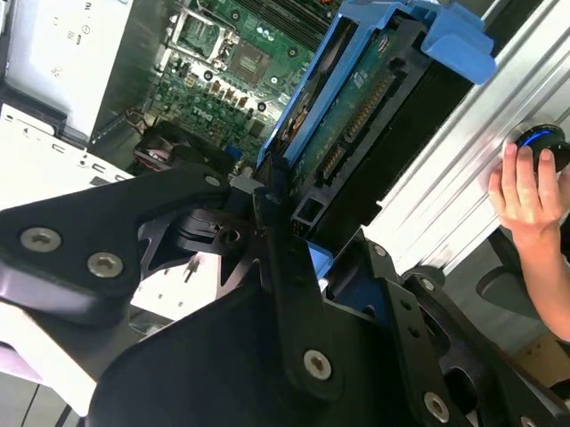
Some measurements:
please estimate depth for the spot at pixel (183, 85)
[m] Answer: 0.433 m
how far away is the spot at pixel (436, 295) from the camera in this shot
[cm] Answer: 11.5 cm
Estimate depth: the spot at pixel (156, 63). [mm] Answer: 417 mm
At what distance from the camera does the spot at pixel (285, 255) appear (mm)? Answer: 88 mm
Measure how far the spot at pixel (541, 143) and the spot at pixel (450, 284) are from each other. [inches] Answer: 56.8 in
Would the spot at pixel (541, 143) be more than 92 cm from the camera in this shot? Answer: no
